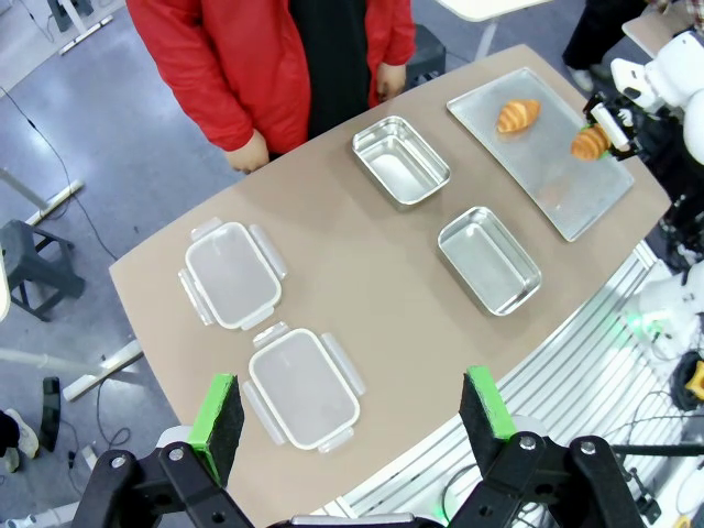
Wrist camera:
If the croissant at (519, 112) were used as a stand-in for the size of the container at (397, 158), would that overestimate or underestimate the size of the container at (397, 158)?
(A) overestimate
(B) underestimate
Answer: (B) underestimate
After flipping this image so top swaps with bottom, is the croissant on the left or right?
(A) right
(B) left
Answer: (A) right
A tally swapped the sizes of the two items. Which item, the container at (397, 158) or the croissant, did it record as the small one?
(A) the container
(B) the croissant
Answer: (A) the container
Which side should I shove the croissant from, right or left, so it slides out of the frame across the more distant side edge?
(A) right
(B) left
Answer: (A) right
